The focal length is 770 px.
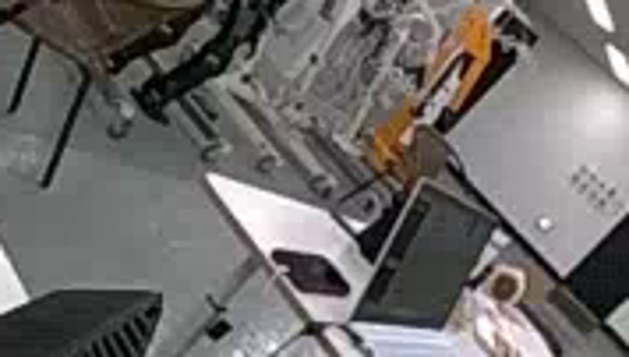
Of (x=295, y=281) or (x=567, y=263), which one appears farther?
(x=567, y=263)

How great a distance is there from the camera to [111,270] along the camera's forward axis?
2352 mm

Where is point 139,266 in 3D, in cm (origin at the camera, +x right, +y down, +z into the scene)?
(-51.8, 26.1, 247.2)

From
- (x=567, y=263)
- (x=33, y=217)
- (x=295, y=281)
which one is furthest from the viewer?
(x=567, y=263)

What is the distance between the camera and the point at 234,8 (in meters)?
3.50

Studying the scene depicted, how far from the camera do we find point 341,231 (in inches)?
59.10

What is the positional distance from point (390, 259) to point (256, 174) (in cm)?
287.3

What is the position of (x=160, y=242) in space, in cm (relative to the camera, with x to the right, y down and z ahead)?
(-49.8, 20.4, 269.4)

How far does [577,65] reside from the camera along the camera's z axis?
317.25 inches

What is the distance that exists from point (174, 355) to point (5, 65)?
75.40 inches

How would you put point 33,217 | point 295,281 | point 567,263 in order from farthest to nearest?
1. point 567,263
2. point 33,217
3. point 295,281

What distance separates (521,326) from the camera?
1863 mm

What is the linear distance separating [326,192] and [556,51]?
4553mm

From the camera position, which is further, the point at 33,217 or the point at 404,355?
the point at 33,217

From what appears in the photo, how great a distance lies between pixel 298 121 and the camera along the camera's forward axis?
5.20 m

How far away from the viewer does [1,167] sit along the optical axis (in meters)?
2.34

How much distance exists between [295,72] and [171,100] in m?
1.74

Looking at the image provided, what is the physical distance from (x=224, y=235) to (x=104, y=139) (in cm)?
57.9

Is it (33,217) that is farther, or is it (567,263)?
(567,263)

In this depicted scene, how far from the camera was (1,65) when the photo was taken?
283.8cm

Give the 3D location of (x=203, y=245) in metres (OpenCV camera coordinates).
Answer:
(-0.391, 0.237, 2.922)

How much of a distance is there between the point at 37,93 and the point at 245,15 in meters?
1.01

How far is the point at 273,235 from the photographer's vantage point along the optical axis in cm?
121.9
